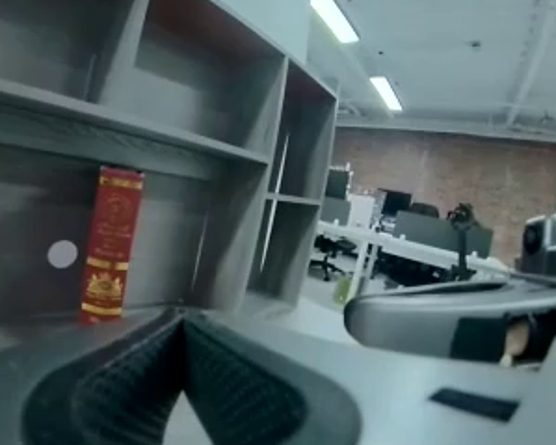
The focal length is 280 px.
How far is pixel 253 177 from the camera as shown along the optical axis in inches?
20.60

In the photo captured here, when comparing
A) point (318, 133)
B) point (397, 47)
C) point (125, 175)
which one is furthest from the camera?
point (397, 47)

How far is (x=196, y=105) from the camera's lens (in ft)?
1.62

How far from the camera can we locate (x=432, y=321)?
139 mm

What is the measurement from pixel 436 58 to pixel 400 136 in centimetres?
185.0

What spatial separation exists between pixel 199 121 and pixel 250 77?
0.14 m

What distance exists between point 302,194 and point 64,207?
559 millimetres

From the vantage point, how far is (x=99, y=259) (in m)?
0.27

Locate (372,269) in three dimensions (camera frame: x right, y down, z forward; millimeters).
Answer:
(1017, 501, 3145)

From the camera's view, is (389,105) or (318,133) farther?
(389,105)

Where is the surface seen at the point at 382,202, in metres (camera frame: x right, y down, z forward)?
(1.003, -0.178, 2.790)

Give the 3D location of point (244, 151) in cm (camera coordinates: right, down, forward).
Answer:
(-5.1, -11.4, 44.7)

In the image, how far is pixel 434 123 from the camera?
4531 mm

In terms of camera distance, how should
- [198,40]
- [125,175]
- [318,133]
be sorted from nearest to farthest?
[125,175], [198,40], [318,133]

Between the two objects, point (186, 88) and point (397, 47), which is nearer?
point (186, 88)

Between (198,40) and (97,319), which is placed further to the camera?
(198,40)

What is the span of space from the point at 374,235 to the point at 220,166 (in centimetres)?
212.5

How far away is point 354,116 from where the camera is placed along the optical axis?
4.98 m

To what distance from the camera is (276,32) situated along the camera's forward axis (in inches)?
26.11

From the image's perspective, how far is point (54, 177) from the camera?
31.5 centimetres

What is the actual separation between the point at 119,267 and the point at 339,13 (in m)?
2.49

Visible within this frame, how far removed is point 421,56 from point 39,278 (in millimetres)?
4049

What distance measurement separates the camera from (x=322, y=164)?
0.72 metres
